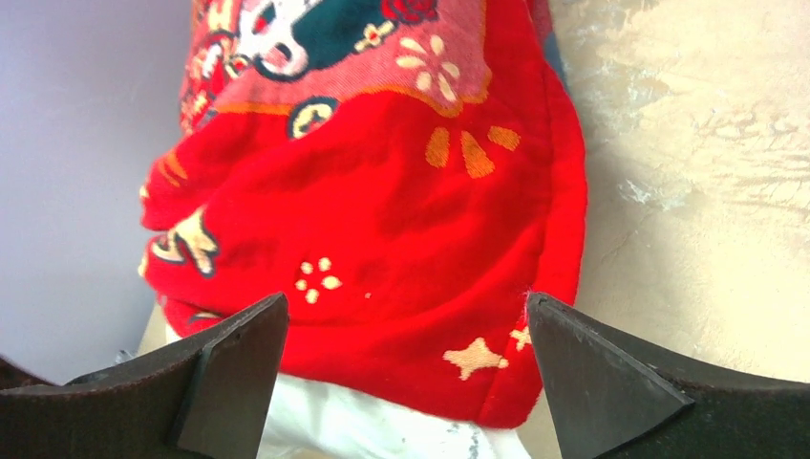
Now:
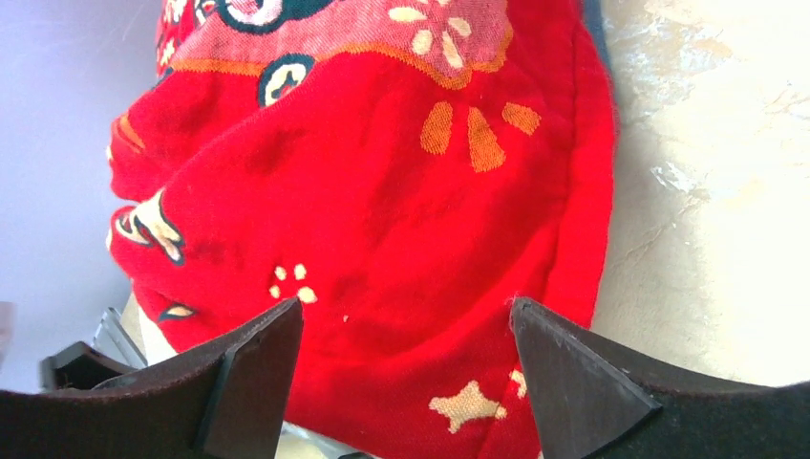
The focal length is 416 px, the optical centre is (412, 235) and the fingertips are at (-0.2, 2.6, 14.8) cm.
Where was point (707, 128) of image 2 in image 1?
[654, 150]
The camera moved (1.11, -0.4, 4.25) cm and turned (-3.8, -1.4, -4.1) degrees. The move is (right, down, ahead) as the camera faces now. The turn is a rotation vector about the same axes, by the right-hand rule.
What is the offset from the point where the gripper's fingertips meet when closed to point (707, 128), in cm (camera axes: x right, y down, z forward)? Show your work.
Match in image 1: (654, 150)
Lens distortion: small
Without the rotation = (654, 150) rotated by (3.8, 1.4, 4.1) degrees = (678, 138)
Parallax in x = 678 - 707 = -29 px
Pixels from centre = 678 - 412 = 266 px
Depth = (focal length * move right - pixels from centre * move ahead) / parallax = (416 * 1.11 - 266 * 4.25) / (-29) = (461.76 - 1130.5) / (-29) = -668.74 / (-29) = 23.1 cm
Right of the camera: about 16.6 cm
Down from the camera: about -6.0 cm
Offset = (right, down, depth) - fingertips = (16.6, -6.0, 23.1) - (-0.2, 2.6, 14.8) = (16.8, -8.6, 8.3) cm
If I closed now, would that point be between the fingertips? no
